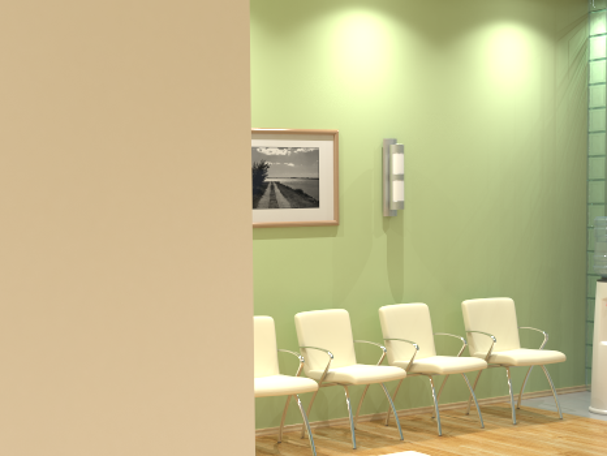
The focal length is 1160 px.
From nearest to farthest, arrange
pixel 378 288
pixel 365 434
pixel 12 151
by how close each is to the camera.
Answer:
1. pixel 12 151
2. pixel 365 434
3. pixel 378 288

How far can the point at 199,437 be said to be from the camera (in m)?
3.09

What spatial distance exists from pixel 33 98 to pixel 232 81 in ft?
1.92

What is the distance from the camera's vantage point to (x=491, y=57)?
9464 mm

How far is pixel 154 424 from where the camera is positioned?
3009 mm

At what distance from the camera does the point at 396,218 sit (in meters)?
8.91

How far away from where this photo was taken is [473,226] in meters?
9.38

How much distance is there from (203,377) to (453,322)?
6348 mm

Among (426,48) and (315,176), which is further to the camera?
(426,48)

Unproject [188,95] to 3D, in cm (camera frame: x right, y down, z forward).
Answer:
(-31, -35, 306)

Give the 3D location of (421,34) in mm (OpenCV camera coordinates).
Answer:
(883, -1465, 9027)

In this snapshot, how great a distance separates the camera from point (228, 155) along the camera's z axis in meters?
3.14

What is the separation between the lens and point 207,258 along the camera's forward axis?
3.10m

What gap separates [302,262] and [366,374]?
1027mm

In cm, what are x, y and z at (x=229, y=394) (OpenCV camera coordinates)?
(-20, 46, 315)

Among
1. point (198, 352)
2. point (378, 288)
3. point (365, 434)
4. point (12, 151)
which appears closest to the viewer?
point (12, 151)

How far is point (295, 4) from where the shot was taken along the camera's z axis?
832cm

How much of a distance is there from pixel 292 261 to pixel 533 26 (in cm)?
303

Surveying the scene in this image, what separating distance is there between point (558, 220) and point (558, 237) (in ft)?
0.46

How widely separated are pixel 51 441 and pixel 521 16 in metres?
7.56

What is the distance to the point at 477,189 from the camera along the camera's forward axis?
370 inches

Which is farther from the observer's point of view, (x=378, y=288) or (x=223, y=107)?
(x=378, y=288)

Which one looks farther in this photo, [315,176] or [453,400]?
[453,400]
